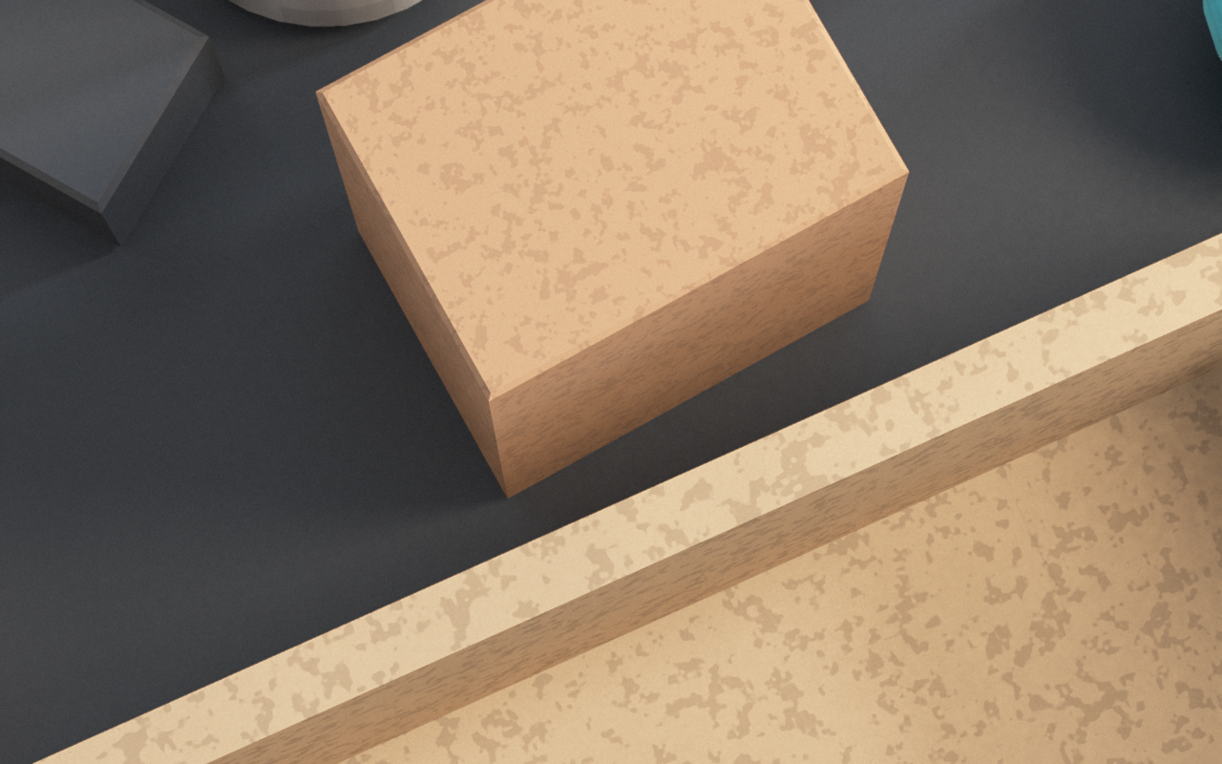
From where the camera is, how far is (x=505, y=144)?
21.24 inches

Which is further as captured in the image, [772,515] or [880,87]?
[880,87]

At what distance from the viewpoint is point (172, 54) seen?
60.9 cm

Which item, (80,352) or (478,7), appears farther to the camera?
(80,352)

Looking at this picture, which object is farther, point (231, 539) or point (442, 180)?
point (231, 539)

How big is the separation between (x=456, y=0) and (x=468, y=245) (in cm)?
11.1

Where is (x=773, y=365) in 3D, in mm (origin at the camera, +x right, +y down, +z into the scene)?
(27, -3, 627)

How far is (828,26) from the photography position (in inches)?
25.09

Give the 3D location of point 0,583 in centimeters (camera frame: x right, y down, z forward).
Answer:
(-10.0, 3.3, 62.1)

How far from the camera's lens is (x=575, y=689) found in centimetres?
61.4

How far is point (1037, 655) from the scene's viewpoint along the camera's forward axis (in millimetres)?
615

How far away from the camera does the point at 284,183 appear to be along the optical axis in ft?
2.076

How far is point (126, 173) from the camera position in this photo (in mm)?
607

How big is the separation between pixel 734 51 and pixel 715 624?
0.374 feet

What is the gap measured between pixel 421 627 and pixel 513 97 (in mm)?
77

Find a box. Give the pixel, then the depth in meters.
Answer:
[611, 205], 0.538 meters

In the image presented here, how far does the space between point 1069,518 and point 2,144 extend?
0.599ft

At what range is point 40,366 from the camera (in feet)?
2.057
